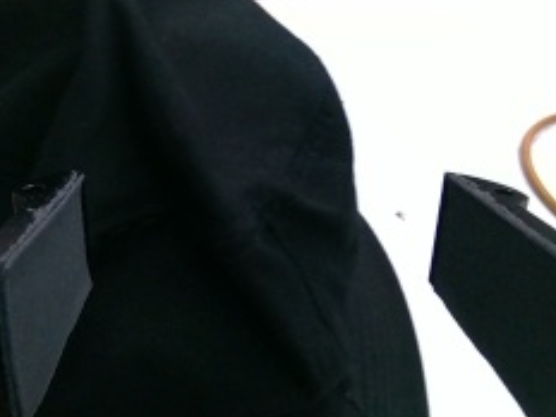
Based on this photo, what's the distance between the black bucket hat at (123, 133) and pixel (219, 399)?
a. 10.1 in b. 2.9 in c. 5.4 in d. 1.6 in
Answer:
b
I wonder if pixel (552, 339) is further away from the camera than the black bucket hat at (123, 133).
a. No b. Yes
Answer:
a
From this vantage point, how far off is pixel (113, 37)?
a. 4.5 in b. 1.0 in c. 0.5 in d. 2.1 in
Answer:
a
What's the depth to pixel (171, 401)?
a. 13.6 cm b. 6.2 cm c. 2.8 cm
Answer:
a
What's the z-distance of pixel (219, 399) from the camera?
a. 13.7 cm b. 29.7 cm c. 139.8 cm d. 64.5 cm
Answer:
a
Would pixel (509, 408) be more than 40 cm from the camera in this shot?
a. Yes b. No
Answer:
b
